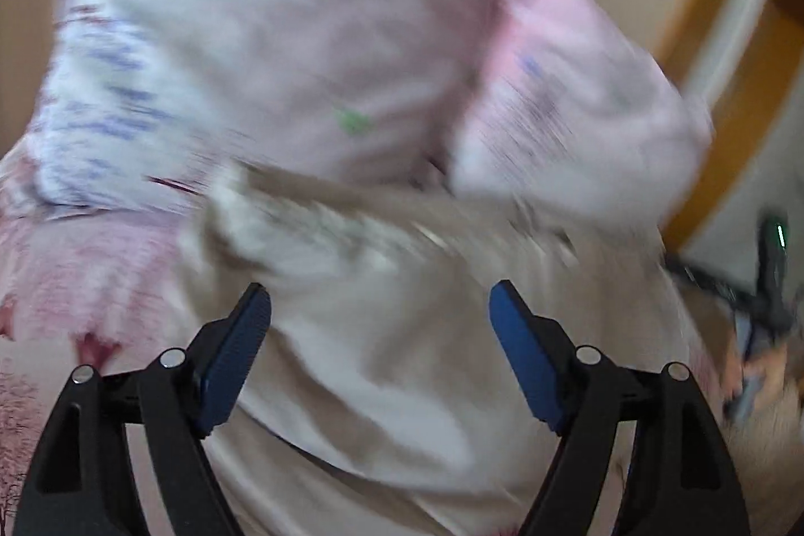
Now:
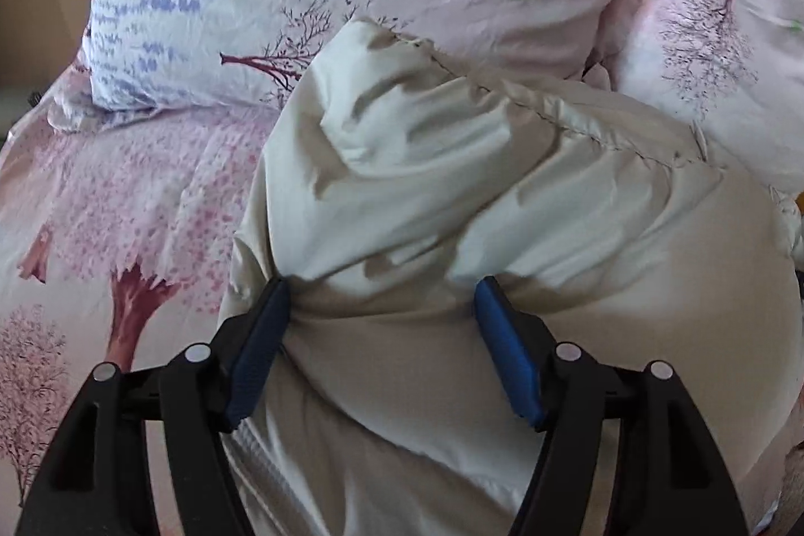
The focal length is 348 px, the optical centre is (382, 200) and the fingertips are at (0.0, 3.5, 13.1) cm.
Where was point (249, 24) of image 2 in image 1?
[167, 156]
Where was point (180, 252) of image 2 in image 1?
[126, 321]
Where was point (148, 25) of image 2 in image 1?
[93, 144]
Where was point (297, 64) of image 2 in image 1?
[201, 187]
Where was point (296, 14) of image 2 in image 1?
[200, 152]
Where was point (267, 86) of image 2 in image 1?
[180, 200]
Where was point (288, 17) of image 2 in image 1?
[194, 154]
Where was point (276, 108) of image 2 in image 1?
[185, 215]
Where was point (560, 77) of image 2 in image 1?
[388, 182]
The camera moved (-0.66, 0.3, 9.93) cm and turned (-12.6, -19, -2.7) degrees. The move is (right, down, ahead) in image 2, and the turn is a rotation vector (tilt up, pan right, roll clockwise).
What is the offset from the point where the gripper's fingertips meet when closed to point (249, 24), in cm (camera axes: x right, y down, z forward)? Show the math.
In image 1: (167, 156)
Lens distortion: too large to triangulate
Depth ≈ 17.3 cm
Right of the camera ≈ -7.7 cm
Down from the camera ≈ -10.2 cm
From the fingertips = (right, down, depth) - fingertips = (-7.7, -10.2, 17.3) - (0.0, 3.5, 13.1) = (-7.7, -13.7, 4.2) cm
If I closed now, would that point be between the fingertips? no
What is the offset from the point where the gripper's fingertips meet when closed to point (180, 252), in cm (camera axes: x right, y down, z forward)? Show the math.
In image 1: (126, 321)
Lens distortion: too large to triangulate
Depth ≈ 17.8 cm
Right of the camera ≈ -11.8 cm
Down from the camera ≈ 3.1 cm
From the fingertips = (right, down, depth) - fingertips = (-11.8, 3.1, 17.8) - (0.0, 3.5, 13.1) = (-11.8, -0.4, 4.7) cm
If I closed now, would that point be between the fingertips? no
